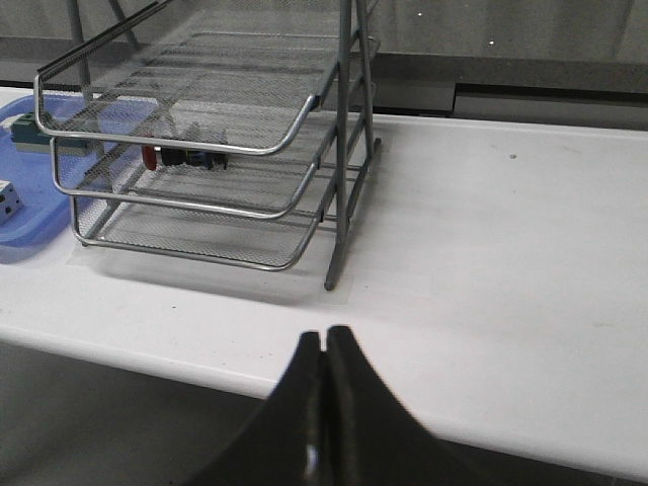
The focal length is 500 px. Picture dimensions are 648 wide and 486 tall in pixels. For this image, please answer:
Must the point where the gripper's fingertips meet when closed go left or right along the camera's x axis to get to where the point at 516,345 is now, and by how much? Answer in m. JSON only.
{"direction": "right", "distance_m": 0.163}

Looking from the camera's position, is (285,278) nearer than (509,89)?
Yes

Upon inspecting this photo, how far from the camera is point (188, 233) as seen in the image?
556 millimetres

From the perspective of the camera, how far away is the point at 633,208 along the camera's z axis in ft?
1.81

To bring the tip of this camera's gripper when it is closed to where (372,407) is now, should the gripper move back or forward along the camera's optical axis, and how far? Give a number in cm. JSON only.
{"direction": "back", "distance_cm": 3.8}

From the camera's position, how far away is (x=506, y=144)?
665mm

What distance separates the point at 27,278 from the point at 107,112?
20.3cm

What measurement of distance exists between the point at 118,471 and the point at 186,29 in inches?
40.57

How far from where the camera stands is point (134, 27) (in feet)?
1.84

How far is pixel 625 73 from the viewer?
24.51 inches

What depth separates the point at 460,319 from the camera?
451mm

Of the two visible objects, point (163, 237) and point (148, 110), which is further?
point (163, 237)

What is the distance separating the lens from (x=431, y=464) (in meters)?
0.06

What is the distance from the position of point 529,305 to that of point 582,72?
0.35 m

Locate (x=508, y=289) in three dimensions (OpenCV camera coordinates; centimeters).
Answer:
(17.8, 5.5, 47.5)

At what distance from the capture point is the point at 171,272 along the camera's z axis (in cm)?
52.2

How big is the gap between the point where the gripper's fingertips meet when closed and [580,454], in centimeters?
32.6

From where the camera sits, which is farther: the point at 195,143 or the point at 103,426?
the point at 103,426

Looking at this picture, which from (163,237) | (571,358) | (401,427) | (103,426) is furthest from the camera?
(103,426)

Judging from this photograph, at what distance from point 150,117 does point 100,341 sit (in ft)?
0.68

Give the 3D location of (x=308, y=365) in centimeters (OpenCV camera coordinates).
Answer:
(-0.2, 2.5, 9.3)

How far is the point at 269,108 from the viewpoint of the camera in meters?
0.44

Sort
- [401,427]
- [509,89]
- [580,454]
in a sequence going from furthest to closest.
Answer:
[509,89], [580,454], [401,427]

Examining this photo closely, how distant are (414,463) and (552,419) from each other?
0.37 metres

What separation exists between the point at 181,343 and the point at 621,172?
537mm

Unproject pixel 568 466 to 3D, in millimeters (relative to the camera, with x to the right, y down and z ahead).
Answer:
(177, 168, 360)

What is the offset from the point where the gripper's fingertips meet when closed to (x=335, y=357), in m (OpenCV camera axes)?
(0.000, -0.008, -0.020)
